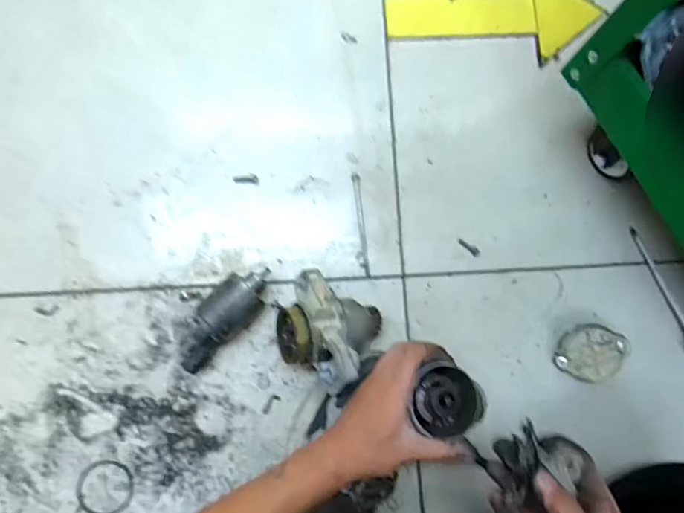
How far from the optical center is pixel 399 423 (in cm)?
37.7

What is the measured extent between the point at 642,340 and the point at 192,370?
0.52m

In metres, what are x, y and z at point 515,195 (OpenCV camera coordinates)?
(0.217, -0.077, 0.562)

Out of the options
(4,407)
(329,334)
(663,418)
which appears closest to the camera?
(329,334)

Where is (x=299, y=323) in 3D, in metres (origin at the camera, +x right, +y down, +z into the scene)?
(-0.042, 0.067, 0.449)

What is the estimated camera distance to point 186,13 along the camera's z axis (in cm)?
57.2

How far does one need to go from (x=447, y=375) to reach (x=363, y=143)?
0.30m

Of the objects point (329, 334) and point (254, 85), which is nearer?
point (329, 334)

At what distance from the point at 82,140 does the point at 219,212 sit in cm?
18.6

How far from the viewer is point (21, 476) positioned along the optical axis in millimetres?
486

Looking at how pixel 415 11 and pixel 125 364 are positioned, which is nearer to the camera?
pixel 125 364

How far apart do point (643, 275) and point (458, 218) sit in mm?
236

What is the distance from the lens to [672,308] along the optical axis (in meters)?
0.54

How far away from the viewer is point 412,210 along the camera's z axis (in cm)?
55.5

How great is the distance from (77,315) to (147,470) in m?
0.19

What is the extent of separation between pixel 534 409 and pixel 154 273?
47.2 centimetres

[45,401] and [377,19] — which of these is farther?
[377,19]

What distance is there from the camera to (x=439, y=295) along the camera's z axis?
1.783 feet

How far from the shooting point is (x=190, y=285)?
0.52 meters

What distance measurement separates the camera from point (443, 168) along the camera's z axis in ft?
1.84

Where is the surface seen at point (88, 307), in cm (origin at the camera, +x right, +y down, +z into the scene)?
(-29.3, 5.9, 51.7)

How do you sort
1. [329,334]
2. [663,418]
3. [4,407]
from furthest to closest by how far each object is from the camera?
1. [663,418]
2. [4,407]
3. [329,334]

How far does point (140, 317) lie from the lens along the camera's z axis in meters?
0.52
